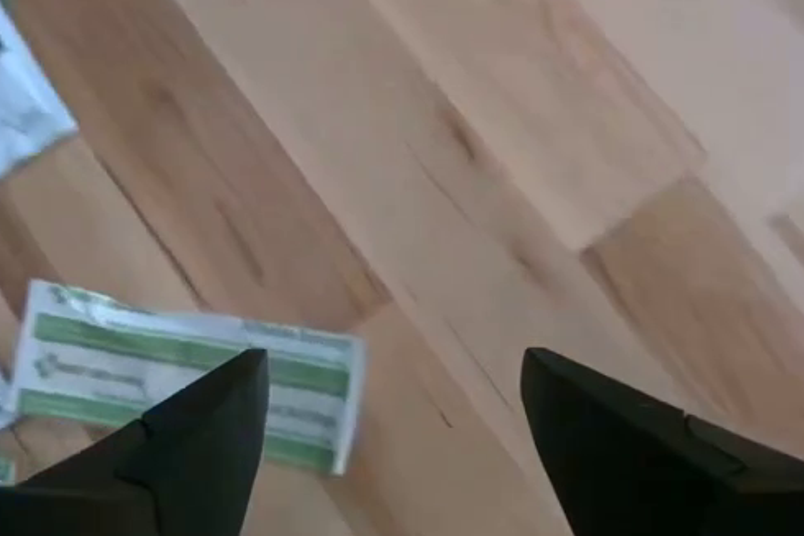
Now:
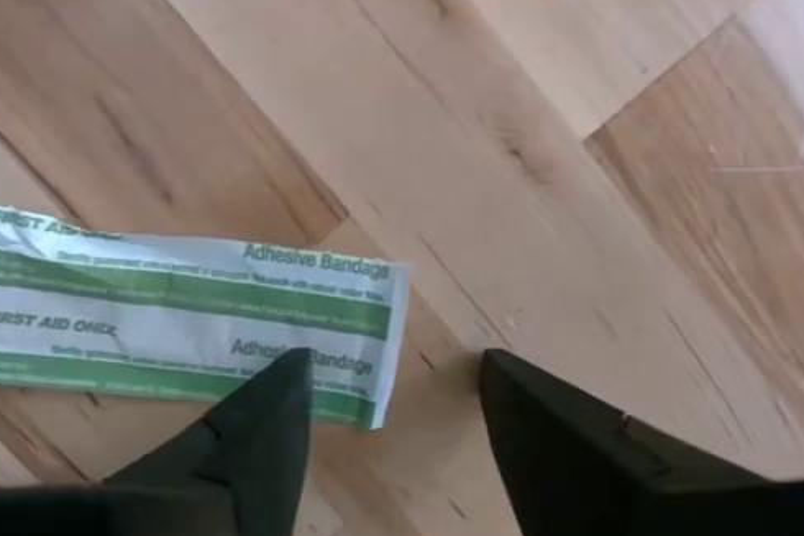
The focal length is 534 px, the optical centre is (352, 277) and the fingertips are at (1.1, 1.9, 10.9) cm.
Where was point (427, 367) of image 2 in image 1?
[445, 426]
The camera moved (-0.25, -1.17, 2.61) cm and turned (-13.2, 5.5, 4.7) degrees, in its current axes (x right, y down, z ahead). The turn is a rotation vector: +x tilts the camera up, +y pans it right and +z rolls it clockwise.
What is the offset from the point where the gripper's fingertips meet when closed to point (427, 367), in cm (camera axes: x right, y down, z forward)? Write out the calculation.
Same point in image 1: (445, 426)
Lens distortion: small
Corrected for the turn = (445, 426) rotated by (13.2, -5.5, -4.7) degrees = (397, 293)
Shift in y = 293 - 367 = -74 px
Pixels from centre = 293 - 277 = 16 px
Depth = (focal length * move down - pixels from centre * move ahead) / shift = (534 * (-1.17) - 16 * 2.61) / (-74) = (-624.78 - 41.76) / (-74) = -666.54 / (-74) = 9.0 cm
Right of the camera = (x - centre x) * depth / focal length = (427 - 352) * 9.0 / 534 = 1.3 cm
Down from the camera = (y - centre y) * depth / focal length = (367 - 277) * 9.0 / 534 = 1.5 cm
From the fingertips = (right, down, depth) - fingertips = (1.3, 1.5, 9.0) - (1.1, 1.9, 10.9) = (0.2, -0.4, -1.9) cm
Would the fingertips close on that exact spot? yes
